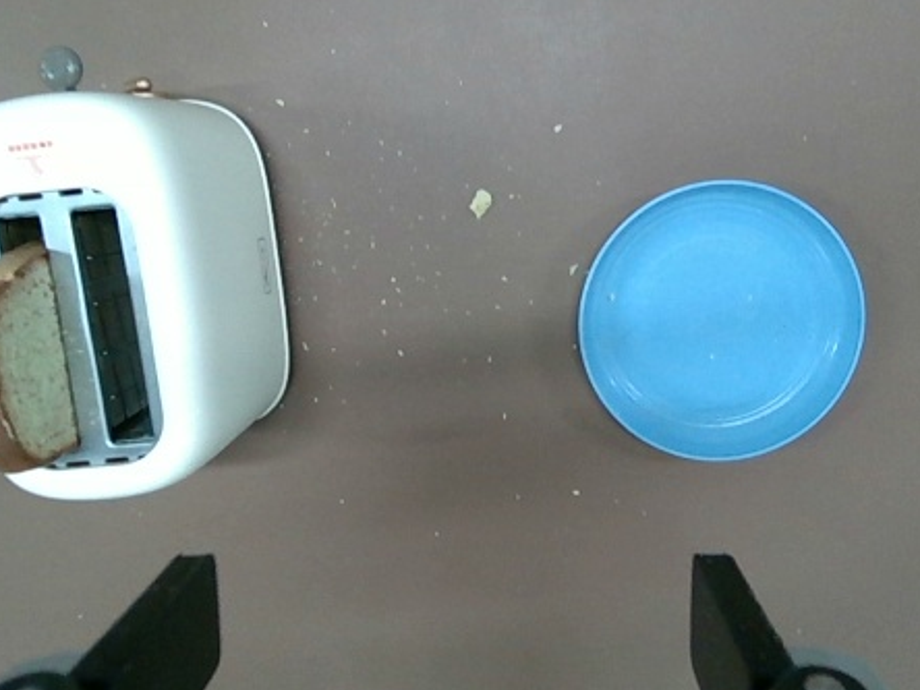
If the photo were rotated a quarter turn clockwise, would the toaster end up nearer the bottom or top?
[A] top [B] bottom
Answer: A
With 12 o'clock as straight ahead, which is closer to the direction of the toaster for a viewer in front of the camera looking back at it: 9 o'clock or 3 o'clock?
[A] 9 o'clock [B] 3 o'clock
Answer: B
